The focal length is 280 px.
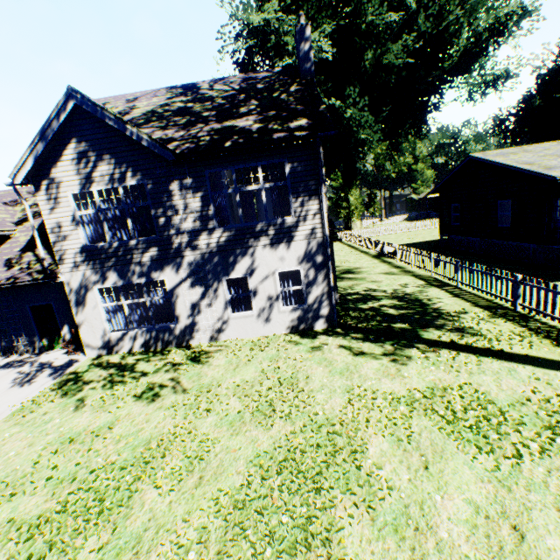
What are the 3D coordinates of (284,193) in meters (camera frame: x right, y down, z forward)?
(0.18, -3.15, 10.23)

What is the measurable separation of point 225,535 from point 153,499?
1.56m

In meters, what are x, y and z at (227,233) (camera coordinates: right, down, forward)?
(-1.90, -1.71, 10.20)

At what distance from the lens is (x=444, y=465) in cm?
472

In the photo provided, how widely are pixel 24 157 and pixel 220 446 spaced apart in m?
10.9

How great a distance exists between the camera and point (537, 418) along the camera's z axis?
5355 millimetres

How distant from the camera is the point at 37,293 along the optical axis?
12.2 metres

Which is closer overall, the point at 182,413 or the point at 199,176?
the point at 182,413

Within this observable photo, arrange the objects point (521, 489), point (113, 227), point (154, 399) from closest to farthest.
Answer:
point (521, 489)
point (154, 399)
point (113, 227)

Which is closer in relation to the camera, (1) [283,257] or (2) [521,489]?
(2) [521,489]

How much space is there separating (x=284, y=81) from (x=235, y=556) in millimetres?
15160

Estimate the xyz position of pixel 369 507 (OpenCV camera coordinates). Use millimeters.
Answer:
(1348, 3425, 4207)

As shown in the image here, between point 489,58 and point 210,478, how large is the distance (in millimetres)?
52248

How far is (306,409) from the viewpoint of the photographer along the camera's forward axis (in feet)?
21.5

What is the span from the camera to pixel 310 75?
1221 cm

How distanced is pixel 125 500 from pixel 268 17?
38189 millimetres

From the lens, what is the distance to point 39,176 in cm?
989

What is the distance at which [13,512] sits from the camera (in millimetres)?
4984

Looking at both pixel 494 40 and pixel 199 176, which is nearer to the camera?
pixel 199 176

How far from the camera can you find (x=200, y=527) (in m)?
4.29

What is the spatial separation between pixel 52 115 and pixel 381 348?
12.8 metres

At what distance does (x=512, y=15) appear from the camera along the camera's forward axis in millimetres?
29922

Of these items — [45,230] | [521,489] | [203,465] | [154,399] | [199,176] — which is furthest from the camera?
[45,230]
